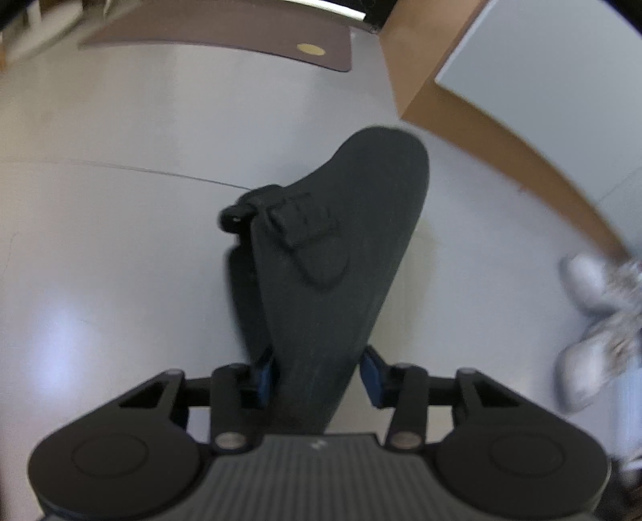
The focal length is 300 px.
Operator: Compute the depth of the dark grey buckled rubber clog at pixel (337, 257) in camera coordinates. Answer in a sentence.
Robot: From where the picture was taken, the dark grey buckled rubber clog at pixel (337, 257) is about 130 millimetres away.
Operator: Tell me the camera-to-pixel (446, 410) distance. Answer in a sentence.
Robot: The distance between the lens and pixel (446, 410) is 225 millimetres.
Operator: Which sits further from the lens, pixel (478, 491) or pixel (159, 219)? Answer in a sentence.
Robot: Of the pair pixel (159, 219) and pixel (478, 491), the one farther out is pixel (159, 219).
